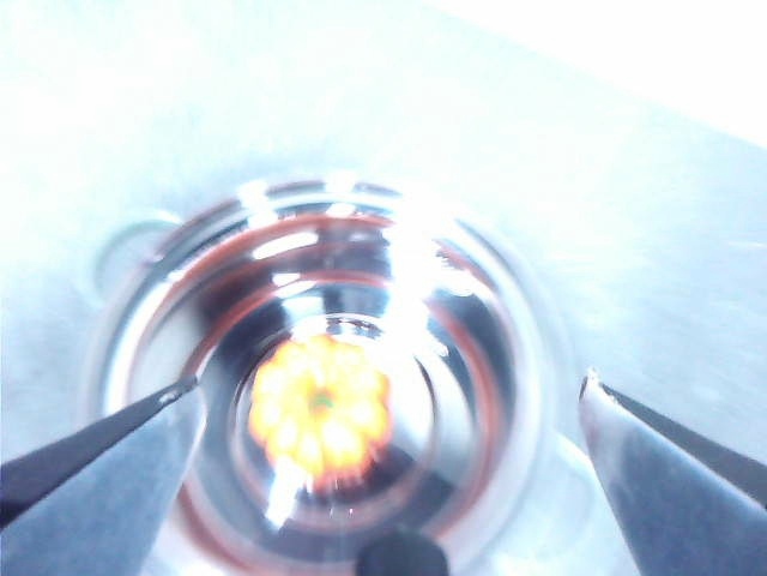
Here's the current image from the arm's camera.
Horizontally, the orange pumpkin is offset from the gripper to the left.
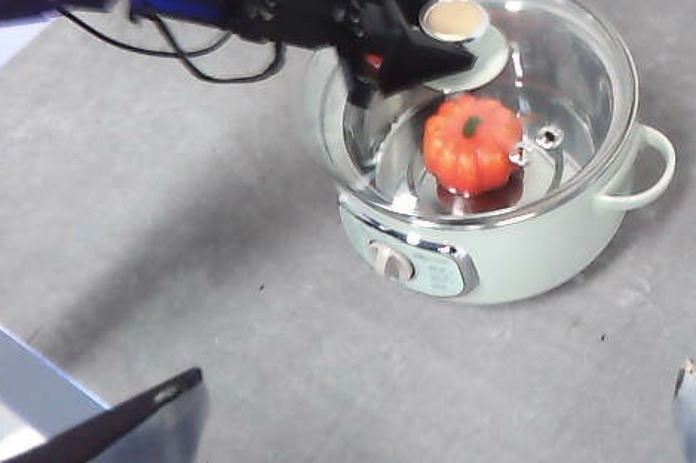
Horizontally, the orange pumpkin is offset from the gripper to the right.
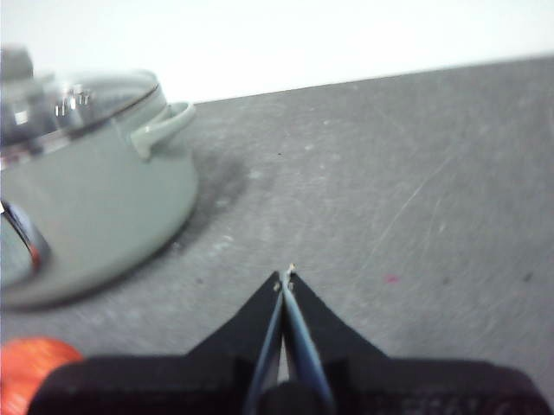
Horizontally, the lid is offset from the gripper to the left.
